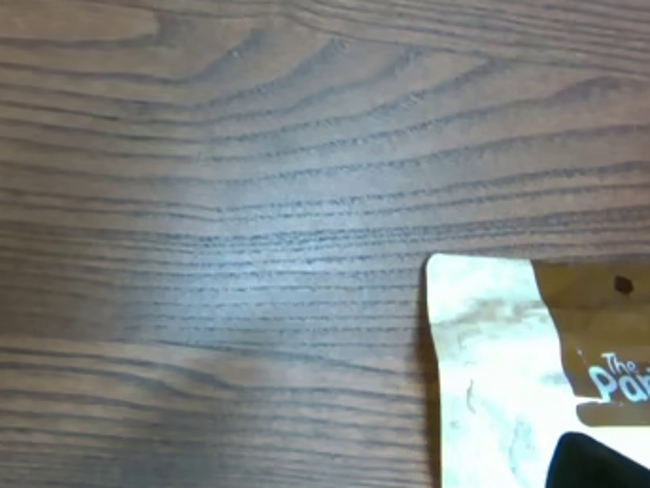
Determine the distance from the spot at [127, 284] to the spot at [390, 6]. Use metres. Answer: approximately 0.149 meters
For this image, is the spot at [496, 19] less than 0.6 meters away from the camera? Answer: yes
distance from camera to the spot at [127, 284]? Use metres. Answer: approximately 0.214 meters
